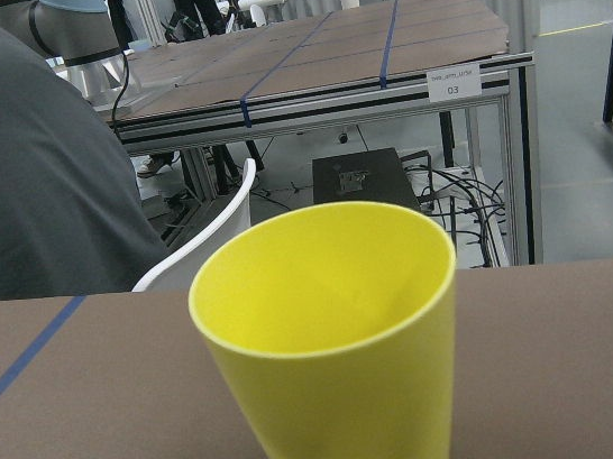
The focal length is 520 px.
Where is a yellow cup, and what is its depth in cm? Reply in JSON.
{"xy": [323, 313], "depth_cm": 19.4}
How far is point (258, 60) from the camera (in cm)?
129.4
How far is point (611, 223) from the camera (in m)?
1.781
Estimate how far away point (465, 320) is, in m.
0.245
